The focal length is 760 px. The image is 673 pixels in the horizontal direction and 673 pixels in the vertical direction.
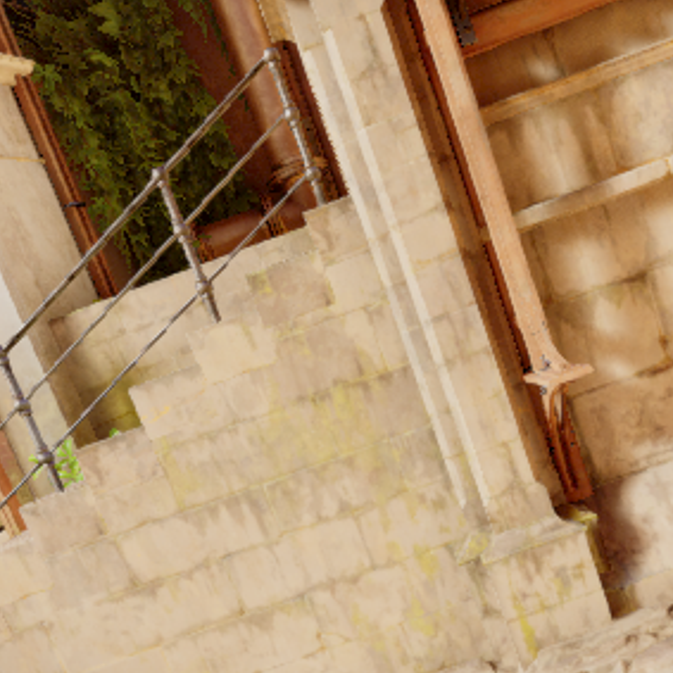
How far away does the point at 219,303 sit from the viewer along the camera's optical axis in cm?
735

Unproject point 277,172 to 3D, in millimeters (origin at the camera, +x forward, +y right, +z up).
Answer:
(8930, -602, 1707)

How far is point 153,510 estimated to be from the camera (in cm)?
493

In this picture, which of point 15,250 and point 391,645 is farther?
point 15,250

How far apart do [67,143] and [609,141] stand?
5908 millimetres

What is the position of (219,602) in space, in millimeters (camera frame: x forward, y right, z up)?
(4890, -765, -1777)

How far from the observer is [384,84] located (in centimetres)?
462

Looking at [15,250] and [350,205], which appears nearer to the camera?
[350,205]

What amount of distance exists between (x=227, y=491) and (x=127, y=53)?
621cm

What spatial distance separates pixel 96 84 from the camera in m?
8.97

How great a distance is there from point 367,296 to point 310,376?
2.03 ft

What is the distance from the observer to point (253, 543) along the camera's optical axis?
4.89 metres

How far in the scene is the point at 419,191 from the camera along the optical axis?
15.1ft

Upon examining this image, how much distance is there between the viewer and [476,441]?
14.9 ft

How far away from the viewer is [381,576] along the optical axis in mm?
4832

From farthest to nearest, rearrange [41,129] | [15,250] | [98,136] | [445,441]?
[98,136], [41,129], [15,250], [445,441]

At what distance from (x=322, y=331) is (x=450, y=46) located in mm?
1743

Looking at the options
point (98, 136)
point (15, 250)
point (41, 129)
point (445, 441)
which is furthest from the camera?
point (98, 136)

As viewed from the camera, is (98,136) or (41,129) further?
(98,136)

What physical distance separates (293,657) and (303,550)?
749 mm

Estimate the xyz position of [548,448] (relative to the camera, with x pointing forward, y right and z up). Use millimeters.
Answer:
(4729, 1366, -726)

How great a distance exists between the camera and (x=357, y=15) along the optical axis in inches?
183

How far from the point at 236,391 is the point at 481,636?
2.29 metres
